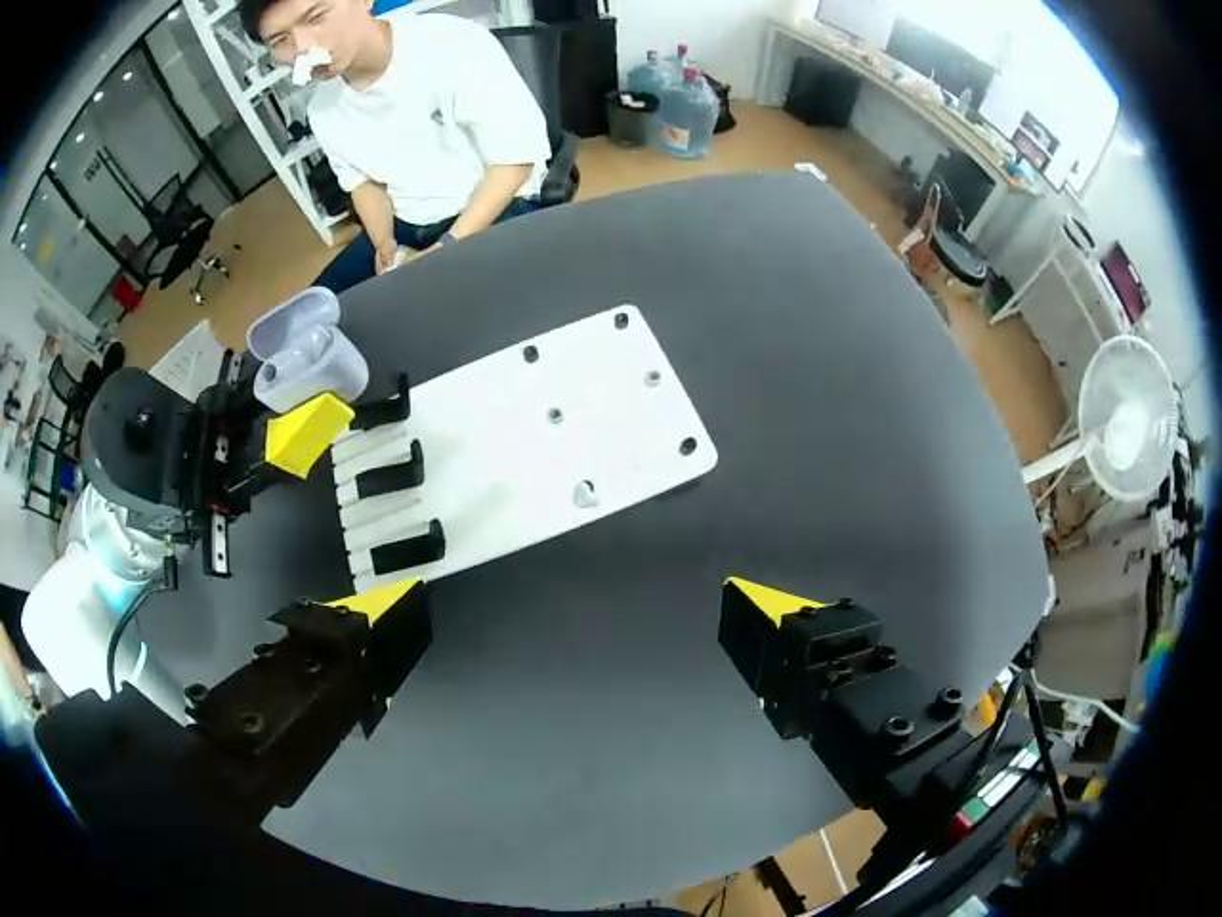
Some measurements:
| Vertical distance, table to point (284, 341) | 17.9 centimetres. |
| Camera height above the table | 28.6 centimetres. |
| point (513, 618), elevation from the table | 0.0 centimetres. |
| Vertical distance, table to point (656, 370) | 1.5 centimetres. |
